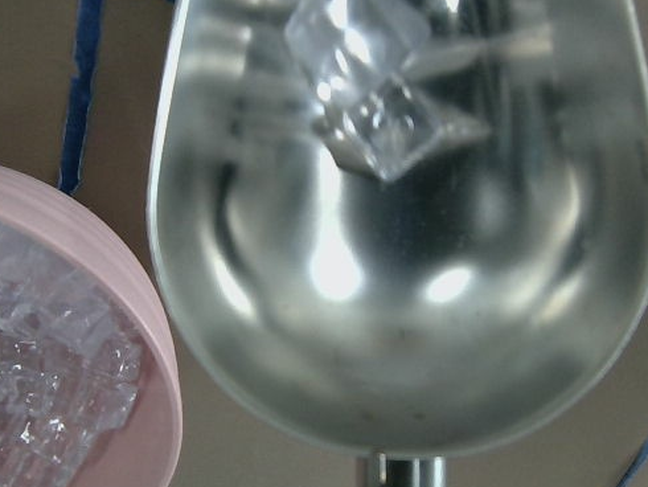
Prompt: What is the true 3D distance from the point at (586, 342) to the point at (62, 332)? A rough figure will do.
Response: 22cm

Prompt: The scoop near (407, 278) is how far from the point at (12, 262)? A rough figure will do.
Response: 15cm

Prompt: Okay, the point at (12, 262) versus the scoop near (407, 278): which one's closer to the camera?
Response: the scoop near (407, 278)

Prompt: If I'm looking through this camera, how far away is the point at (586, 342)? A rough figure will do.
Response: 13cm

